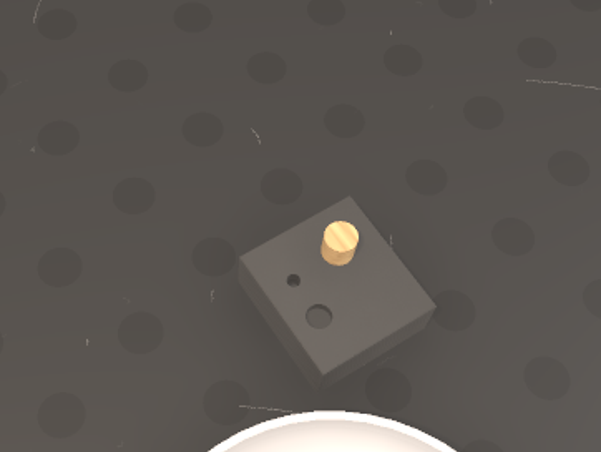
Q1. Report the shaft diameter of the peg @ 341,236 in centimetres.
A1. 1.5 cm

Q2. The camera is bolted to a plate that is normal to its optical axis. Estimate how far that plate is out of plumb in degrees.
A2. 60°

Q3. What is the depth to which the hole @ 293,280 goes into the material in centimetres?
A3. 0.9 cm

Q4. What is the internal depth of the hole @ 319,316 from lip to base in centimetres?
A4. 0.5 cm

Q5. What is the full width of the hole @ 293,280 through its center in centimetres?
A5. 0.6 cm

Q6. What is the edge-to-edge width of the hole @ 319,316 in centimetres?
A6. 1.2 cm

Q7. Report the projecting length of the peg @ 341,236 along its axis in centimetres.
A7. 1.3 cm

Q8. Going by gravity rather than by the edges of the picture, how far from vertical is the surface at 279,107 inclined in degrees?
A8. 90°

